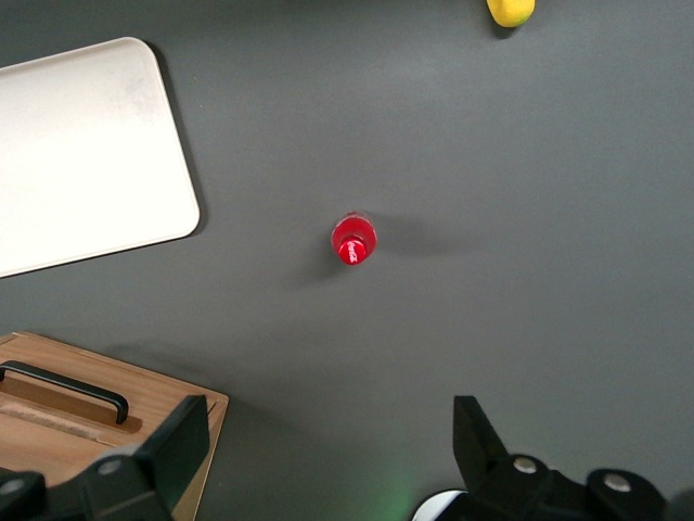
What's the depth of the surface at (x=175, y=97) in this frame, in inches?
22.4
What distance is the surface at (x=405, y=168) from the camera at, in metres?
0.583
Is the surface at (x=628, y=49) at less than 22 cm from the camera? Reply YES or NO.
NO
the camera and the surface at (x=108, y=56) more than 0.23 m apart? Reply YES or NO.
YES
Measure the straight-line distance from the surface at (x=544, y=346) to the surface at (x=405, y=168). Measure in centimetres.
34.3
